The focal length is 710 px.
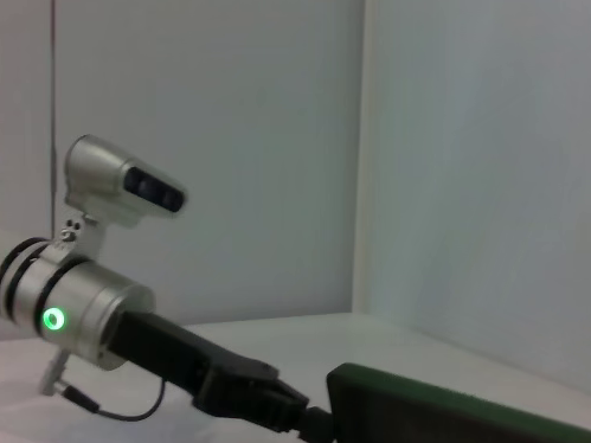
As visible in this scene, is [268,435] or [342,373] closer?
[342,373]

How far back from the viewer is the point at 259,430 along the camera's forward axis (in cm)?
55.1

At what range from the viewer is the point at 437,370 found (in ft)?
2.34

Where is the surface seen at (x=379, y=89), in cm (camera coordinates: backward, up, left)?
(-89.7, 16.6, -10.6)

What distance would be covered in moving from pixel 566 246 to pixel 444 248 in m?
0.17

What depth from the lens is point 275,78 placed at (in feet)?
2.86

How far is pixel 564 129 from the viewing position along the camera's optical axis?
637 mm

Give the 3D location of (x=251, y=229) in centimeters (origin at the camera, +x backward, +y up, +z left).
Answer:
(-88.9, -1.0, 5.4)

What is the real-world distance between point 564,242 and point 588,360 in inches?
4.15

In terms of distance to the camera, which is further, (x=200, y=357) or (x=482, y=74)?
(x=482, y=74)

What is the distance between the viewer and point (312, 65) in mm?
892

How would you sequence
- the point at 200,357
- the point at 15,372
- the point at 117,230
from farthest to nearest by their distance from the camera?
1. the point at 117,230
2. the point at 15,372
3. the point at 200,357

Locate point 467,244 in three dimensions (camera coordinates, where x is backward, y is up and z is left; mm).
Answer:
(-761, -25, -183)

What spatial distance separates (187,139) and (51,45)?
0.17 meters

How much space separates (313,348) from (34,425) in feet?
1.04

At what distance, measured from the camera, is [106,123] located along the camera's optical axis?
790mm

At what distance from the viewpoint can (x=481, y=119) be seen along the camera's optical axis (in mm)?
734

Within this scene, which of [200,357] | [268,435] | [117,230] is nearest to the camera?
[200,357]

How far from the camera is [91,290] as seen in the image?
41.8cm

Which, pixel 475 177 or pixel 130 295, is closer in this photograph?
pixel 130 295

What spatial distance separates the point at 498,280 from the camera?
0.72 metres

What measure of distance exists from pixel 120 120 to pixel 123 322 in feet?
1.41

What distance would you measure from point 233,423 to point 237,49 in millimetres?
458
